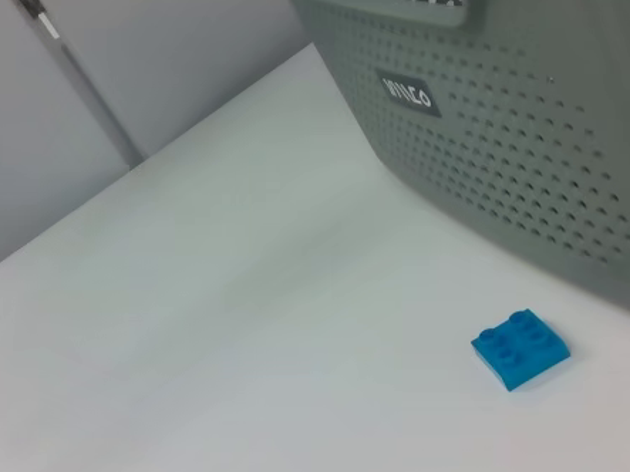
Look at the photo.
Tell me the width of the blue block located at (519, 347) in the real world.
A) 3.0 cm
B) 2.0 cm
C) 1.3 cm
A)
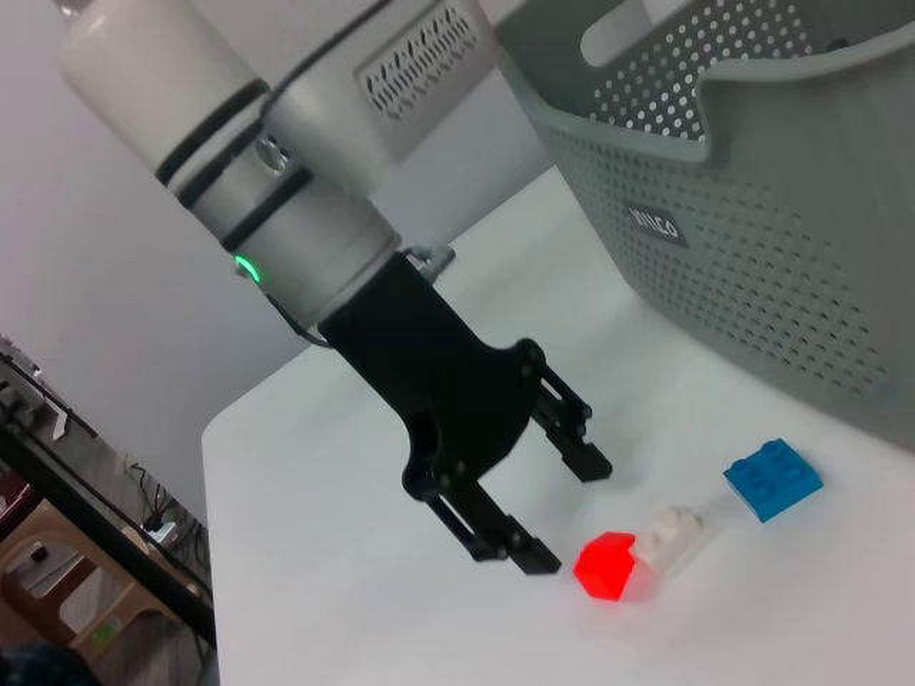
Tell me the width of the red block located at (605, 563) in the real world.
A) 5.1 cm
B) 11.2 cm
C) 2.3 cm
C)
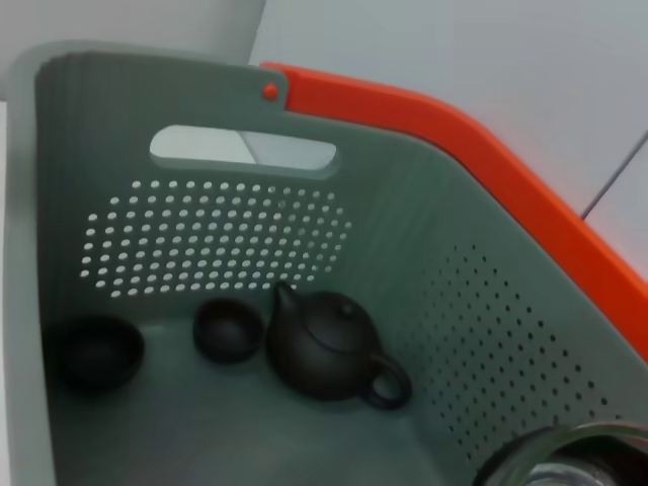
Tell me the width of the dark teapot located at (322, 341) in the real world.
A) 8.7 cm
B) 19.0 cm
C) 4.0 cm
A)
